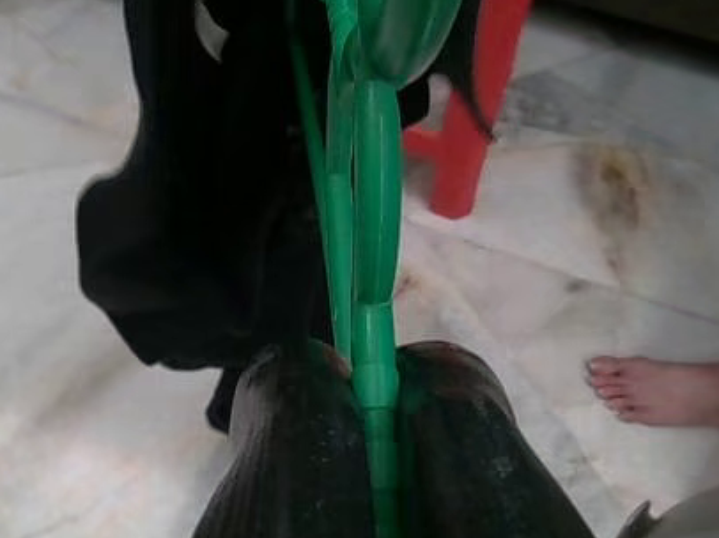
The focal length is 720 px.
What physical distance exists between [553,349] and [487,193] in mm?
265

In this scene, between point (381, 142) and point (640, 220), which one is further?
point (640, 220)

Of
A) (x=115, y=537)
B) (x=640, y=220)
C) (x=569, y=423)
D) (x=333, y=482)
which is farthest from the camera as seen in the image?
(x=640, y=220)

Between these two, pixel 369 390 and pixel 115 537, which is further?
pixel 115 537

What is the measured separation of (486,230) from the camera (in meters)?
1.07

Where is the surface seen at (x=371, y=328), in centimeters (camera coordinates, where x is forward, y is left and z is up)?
(8.2, -0.1, -0.7)

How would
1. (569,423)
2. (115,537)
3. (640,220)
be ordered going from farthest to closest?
(640,220) > (569,423) > (115,537)

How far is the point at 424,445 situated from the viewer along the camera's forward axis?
69 millimetres

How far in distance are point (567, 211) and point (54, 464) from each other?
800 mm

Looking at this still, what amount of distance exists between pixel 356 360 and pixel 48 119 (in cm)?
108.8

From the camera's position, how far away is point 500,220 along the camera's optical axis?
1085 mm

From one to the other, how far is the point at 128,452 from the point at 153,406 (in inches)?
2.46

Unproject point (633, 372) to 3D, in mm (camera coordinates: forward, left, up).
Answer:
(954, -357, -137)

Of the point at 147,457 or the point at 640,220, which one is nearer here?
the point at 147,457

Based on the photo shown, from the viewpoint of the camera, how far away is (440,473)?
6.5 cm

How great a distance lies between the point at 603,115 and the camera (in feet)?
4.05

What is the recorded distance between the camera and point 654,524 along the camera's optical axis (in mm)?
420

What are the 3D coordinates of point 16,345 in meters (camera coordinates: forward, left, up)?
(0.864, 0.425, -0.096)

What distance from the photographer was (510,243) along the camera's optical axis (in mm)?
1066

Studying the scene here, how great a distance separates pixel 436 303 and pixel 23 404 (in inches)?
21.40

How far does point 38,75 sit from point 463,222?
67.5 cm

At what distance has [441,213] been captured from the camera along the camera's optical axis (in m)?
1.07

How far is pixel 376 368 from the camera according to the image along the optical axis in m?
0.08
